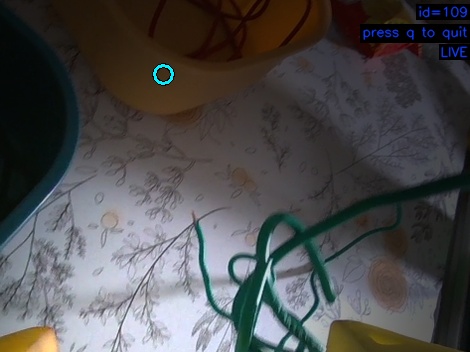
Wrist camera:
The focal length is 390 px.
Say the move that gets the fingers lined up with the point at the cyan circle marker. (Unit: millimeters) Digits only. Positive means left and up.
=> (+13, +46)
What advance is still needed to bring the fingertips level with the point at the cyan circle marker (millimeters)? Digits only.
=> 126
